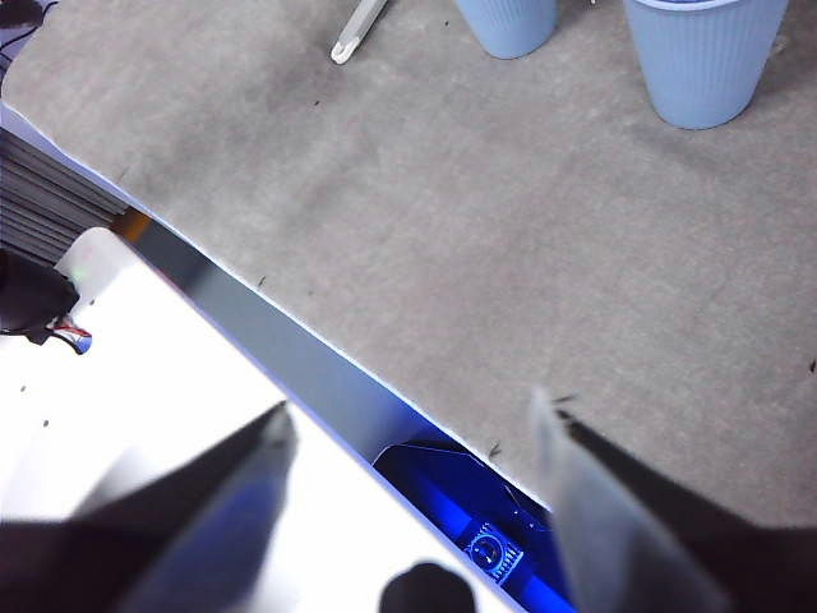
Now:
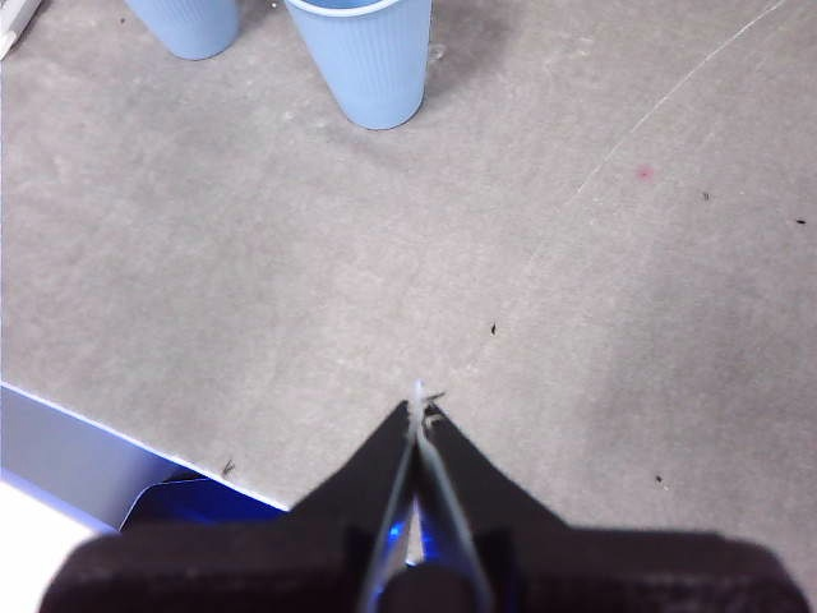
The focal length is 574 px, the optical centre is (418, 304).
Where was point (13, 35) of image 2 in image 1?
[357, 40]
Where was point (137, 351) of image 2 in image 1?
[426, 327]
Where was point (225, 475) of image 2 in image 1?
[491, 457]
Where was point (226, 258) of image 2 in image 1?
[515, 251]
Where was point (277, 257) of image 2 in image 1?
[565, 255]
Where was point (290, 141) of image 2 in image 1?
[593, 139]
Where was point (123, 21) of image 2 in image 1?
[447, 23]
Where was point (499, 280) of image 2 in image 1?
out of view
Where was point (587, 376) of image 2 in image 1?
out of view
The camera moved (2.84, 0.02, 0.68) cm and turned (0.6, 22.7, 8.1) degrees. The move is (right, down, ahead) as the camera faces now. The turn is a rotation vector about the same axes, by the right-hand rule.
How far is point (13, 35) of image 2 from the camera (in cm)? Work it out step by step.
In image 1: (357, 40)
Lens distortion: small
With the camera's turn undone = (357, 40) rotated by (-0.6, -22.7, -8.1) degrees = (60, 39)
Shift in x = 60 − 13 = 47 px
Pixels from centre = 60 − 418 = -358 px
Depth = (focal length × move right − pixels from centre × move ahead) / shift = (574 × 2.84 − (-358) × 0.68) / 47 = (1630.16 − (-243.44)) / 47 = 1873.6 / 47 = 39.9 cm
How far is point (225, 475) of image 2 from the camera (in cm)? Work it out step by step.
In image 1: (491, 457)
Lens distortion: small
With the camera's turn undone = (491, 457) rotated by (-0.6, -22.7, -8.1) degrees = (282, 471)
Shift in x = 282 − 225 = 57 px
Pixels from centre = 282 − 418 = -136 px
Depth = (focal length × move right − pixels from centre × move ahead) / shift = (574 × 2.84 − (-136) × 0.68) / 57 = (1630.16 − (-92.48)) / 57 = 1722.64 / 57 = 30.2 cm
